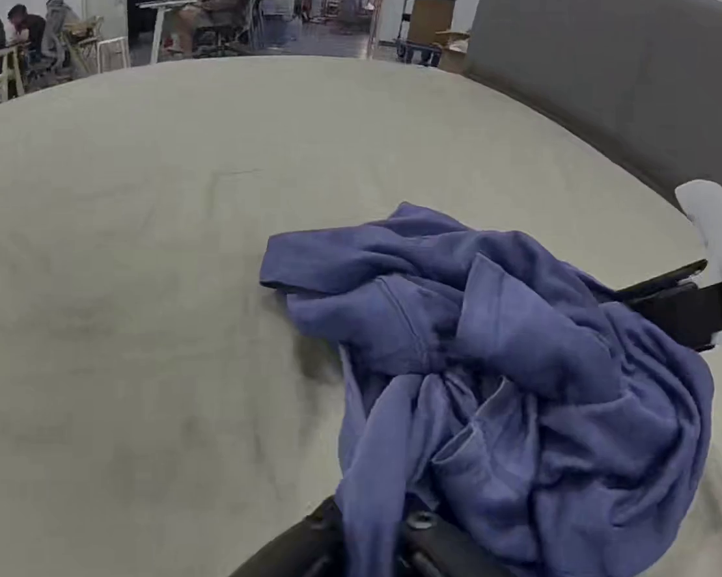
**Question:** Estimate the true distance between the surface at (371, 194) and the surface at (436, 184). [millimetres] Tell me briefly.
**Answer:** Measured point to point, the surface at (371, 194) and the surface at (436, 184) are 90 millimetres apart.

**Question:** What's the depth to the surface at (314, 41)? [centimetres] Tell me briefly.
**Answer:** The surface at (314, 41) appears at a camera distance of 533.2 centimetres.

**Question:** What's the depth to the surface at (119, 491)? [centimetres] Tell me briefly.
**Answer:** The distance from the camera to the surface at (119, 491) is 13.1 centimetres.

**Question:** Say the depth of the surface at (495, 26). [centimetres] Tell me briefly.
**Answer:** Along the camera's viewing axis, the surface at (495, 26) is 101.7 centimetres out.

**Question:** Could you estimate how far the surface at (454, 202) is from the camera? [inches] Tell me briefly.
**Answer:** The z-distance from the camera to the surface at (454, 202) is 14.8 inches.

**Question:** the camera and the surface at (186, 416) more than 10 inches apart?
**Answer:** no

